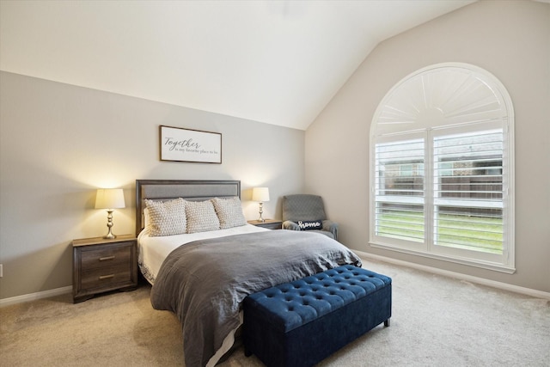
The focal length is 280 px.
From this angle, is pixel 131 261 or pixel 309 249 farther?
pixel 131 261

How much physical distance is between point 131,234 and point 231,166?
176 centimetres

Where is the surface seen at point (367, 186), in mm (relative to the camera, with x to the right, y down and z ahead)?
(1522, 57, 4535)

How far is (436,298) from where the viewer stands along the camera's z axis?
2947 mm

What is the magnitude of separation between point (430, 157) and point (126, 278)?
4154 millimetres

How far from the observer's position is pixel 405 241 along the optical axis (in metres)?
4.11

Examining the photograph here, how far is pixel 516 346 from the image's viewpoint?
2.10 metres

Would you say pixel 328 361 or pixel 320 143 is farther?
pixel 320 143

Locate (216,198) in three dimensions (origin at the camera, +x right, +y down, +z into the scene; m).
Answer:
(-0.83, 0.22, 3.94)

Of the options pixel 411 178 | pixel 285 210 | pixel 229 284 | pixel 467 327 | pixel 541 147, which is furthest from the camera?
pixel 285 210

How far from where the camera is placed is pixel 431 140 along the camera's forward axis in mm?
3795

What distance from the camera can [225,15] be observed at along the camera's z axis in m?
3.12

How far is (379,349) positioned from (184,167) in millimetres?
3221

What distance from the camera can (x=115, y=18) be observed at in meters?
2.77

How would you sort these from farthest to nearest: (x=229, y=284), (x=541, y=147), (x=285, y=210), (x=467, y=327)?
1. (x=285, y=210)
2. (x=541, y=147)
3. (x=467, y=327)
4. (x=229, y=284)

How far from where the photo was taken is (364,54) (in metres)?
4.50

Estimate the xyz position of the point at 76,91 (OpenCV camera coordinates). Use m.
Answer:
(-2.29, -1.06, 3.16)

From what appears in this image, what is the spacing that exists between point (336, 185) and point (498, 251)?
2.46 meters

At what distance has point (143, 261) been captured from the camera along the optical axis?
310 centimetres

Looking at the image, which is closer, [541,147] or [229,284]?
[229,284]

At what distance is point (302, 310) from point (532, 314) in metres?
2.44

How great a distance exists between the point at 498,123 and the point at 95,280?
4883 millimetres

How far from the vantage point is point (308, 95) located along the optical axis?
4.79 m
